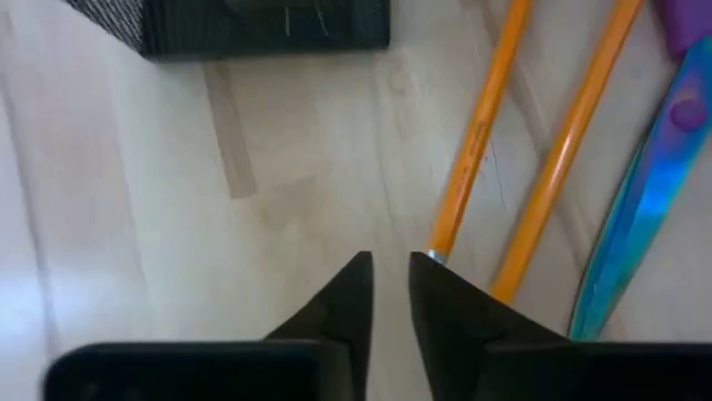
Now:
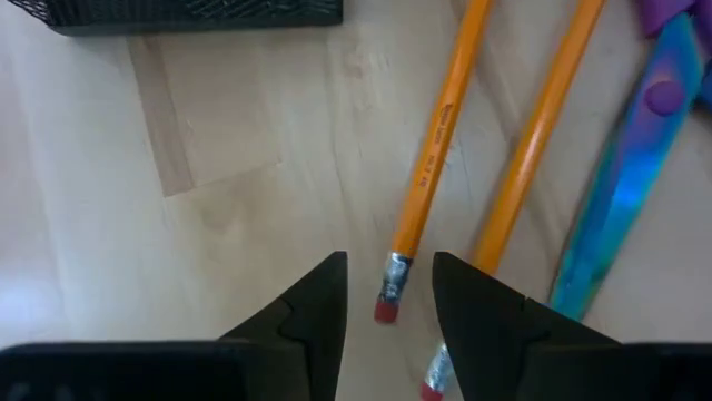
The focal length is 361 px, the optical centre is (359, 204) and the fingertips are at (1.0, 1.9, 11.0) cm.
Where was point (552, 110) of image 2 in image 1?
[581, 126]
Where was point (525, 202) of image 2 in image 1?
[555, 208]
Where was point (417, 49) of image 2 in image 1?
[455, 71]
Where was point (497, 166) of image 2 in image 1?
[529, 176]
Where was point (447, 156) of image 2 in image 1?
[481, 165]
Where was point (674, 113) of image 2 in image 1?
[698, 129]
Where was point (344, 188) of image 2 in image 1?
[388, 196]
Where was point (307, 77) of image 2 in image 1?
[356, 96]
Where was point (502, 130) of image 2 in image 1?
[533, 144]
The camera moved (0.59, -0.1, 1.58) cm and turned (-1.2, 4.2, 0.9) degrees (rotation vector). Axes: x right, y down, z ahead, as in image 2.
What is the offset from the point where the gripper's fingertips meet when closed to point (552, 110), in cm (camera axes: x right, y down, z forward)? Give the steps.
Same point in image 1: (581, 126)
Lens distortion: small
Corrected for the turn = (581, 126) rotated by (1.2, -4.2, -0.9) degrees = (546, 118)
Shift in y = 118 − 110 = 8 px, too small to triangulate
Depth by eye ≈ 11.8 cm
Right of the camera = (x − centre x) × depth / focal length = (552 − 359) × 11.8 / 361 = 6.3 cm
Down from the camera = (y − centre y) × depth / focal length = (110 − 204) × 11.8 / 361 = -3.1 cm
From the fingertips = (right, down, depth) − fingertips = (6.3, -3.1, 11.8) − (1.0, 1.9, 11.0) = (5.3, -5.0, 0.8) cm
Is that point where the fingertips would close? no
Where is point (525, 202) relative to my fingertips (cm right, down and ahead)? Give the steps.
Same point in image 1: (555, 208)
Lens distortion: small
Corrected for the turn = (555, 208) rotated by (1.2, -4.2, -0.9) degrees = (522, 198)
Shift in y = 198 − 202 = -4 px, too small to triangulate
Depth by eye ≈ 11.9 cm
Right of the camera = (x − centre x) × depth / focal length = (525 − 359) × 11.9 / 361 = 5.5 cm
Down from the camera = (y − centre y) × depth / focal length = (202 − 204) × 11.9 / 361 = -0.1 cm
From the fingertips = (right, down, depth) − fingertips = (5.5, -0.1, 11.9) − (1.0, 1.9, 11.0) = (4.5, -2.0, 0.9) cm
Is that point where the fingertips would close? no
